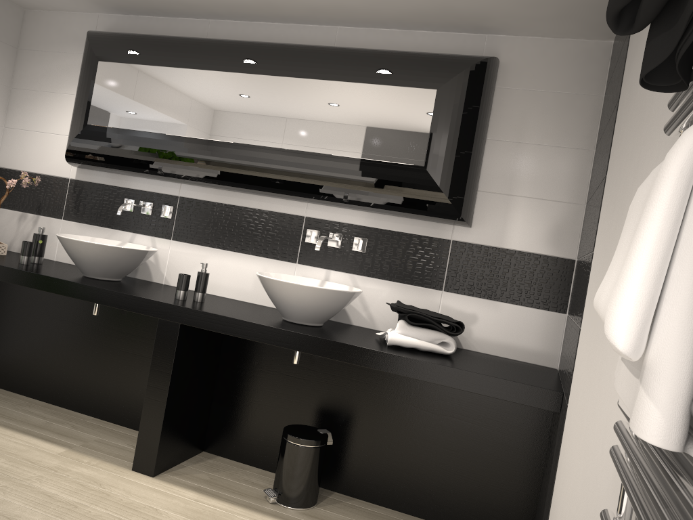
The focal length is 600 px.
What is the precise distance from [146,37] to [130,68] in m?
0.22

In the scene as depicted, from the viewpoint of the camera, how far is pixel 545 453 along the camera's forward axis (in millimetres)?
2836

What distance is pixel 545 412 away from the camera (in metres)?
2.85

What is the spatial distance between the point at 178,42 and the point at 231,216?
1.08 metres

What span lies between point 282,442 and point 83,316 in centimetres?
159

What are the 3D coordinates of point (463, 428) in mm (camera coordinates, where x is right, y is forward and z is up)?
(575, 2956, -929)

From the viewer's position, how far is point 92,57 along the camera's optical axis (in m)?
3.70

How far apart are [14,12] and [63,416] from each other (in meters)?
2.75

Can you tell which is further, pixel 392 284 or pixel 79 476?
pixel 392 284

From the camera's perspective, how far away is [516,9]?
2.88 meters

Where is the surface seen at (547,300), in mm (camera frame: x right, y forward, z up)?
(1024, 3052, -309)

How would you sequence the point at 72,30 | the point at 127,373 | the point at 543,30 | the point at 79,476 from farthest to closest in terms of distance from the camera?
the point at 72,30, the point at 127,373, the point at 543,30, the point at 79,476

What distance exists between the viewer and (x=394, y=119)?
308cm

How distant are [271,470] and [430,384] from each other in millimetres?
1005

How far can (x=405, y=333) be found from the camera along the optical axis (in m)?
2.83

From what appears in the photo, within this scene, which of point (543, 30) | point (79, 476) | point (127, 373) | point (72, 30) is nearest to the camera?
point (79, 476)

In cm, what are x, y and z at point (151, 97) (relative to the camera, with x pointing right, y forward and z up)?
(-115, 354, 84)

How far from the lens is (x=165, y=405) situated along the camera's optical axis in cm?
293

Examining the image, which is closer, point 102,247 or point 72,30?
point 102,247

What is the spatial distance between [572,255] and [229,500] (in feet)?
6.75

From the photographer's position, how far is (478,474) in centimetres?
292

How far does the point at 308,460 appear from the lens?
112 inches

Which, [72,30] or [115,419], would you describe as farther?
[72,30]
